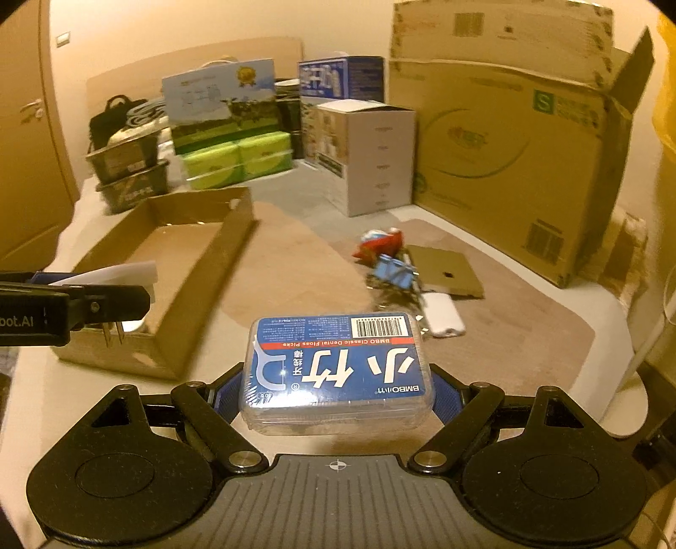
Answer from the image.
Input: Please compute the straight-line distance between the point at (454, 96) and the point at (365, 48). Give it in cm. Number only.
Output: 124.0
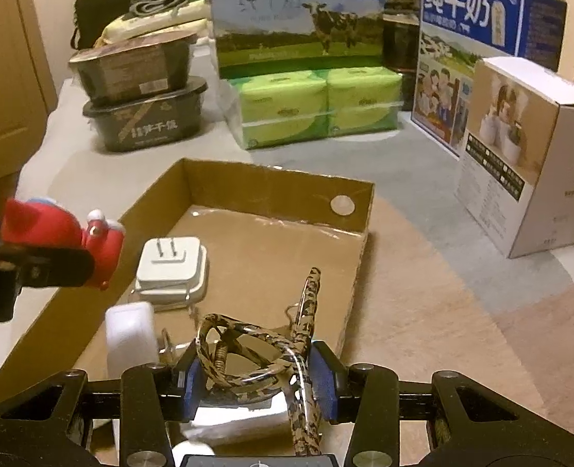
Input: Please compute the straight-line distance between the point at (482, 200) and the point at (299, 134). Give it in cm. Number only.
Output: 28.5
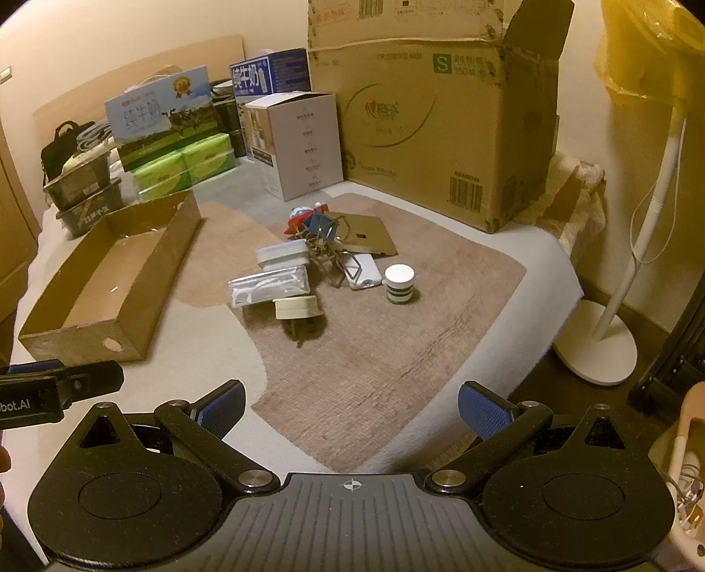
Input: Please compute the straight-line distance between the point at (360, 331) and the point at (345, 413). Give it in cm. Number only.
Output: 9.7
